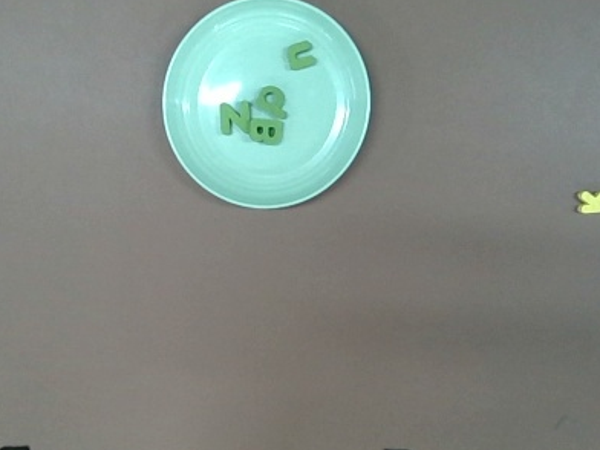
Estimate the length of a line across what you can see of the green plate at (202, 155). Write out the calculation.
Actual size: about 20.0 cm
Edges: (163, 102), (369, 102)
Size in the image = 369 - 163 = 206 px
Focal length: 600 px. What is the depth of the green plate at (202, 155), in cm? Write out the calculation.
Depth = focal length * actual size / size in the image = 600 * 20.0 / 206 = 58.3 cm
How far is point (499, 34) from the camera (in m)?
0.57
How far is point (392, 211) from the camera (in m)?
0.61
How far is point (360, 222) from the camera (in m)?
0.61
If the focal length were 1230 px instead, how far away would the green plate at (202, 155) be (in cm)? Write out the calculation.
Depth = focal length * actual size / size in the image = 1230 * 20.0 / 206 = 119.4 cm
